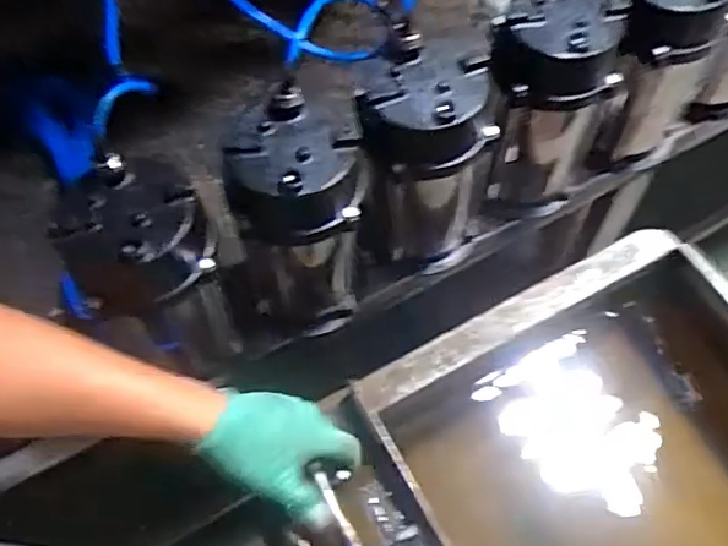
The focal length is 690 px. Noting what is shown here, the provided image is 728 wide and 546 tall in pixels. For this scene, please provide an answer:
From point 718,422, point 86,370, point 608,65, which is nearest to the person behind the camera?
point 86,370

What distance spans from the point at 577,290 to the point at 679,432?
41.1 cm

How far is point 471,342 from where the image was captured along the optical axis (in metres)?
0.755

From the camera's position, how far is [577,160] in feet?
2.765

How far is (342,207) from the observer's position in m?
0.584

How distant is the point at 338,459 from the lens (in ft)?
1.937

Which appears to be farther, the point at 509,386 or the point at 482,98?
the point at 509,386

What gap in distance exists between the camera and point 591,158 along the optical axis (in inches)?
33.34

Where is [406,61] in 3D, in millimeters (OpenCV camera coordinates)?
(38, -188, 614)

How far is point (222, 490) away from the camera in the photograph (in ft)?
3.455

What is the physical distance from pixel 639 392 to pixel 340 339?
478 mm

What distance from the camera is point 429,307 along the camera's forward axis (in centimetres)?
116.9

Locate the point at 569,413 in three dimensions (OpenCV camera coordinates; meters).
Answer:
(0.262, 0.179, 0.882)

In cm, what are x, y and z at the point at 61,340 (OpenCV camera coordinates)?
(-22.9, 5.2, 52.3)

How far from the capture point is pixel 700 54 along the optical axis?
2.292 feet

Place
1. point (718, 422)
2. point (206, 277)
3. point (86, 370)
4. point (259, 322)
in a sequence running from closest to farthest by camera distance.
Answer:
point (86, 370), point (206, 277), point (259, 322), point (718, 422)

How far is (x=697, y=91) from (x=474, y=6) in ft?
1.133

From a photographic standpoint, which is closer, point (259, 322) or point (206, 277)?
point (206, 277)

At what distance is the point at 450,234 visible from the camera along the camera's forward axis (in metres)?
0.771

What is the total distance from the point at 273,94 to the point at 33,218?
422 mm

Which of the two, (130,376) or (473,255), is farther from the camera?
(473,255)

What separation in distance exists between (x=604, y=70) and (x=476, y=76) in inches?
5.30

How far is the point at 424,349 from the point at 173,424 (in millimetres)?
311
